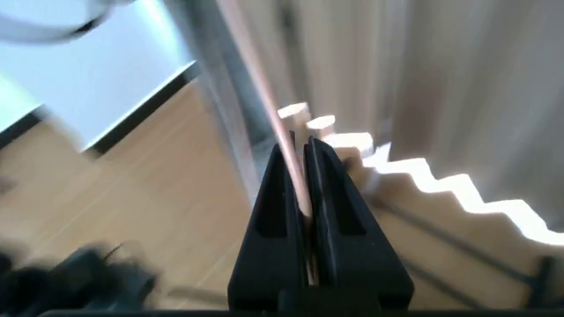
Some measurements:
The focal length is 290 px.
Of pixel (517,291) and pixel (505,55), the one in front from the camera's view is pixel (505,55).
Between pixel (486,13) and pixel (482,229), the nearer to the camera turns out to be pixel (486,13).
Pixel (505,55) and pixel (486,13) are 0.111 metres apart.
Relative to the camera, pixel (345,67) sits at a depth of 0.928 metres.
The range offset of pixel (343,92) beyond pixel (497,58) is 0.374 metres.
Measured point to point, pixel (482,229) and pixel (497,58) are 0.619 metres apart.
